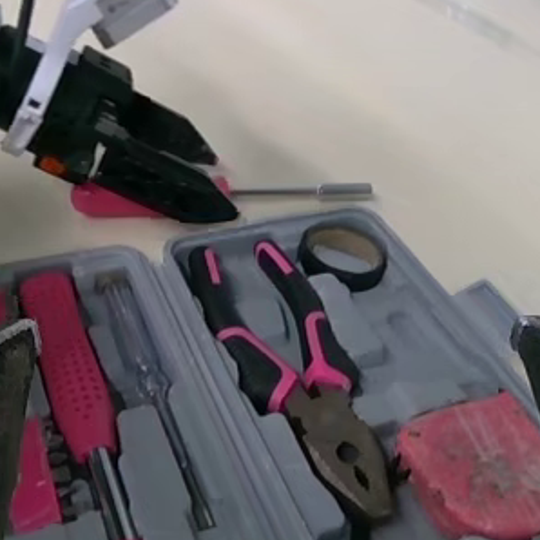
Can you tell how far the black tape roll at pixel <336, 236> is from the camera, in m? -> It's 0.357 metres away.
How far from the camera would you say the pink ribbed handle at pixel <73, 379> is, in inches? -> The pink ribbed handle at pixel <73, 379> sits about 10.9 inches away.
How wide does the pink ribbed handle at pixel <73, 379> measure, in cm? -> roughly 2.0 centimetres
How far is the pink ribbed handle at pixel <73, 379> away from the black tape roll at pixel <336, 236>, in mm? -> Best guess: 155 millimetres.
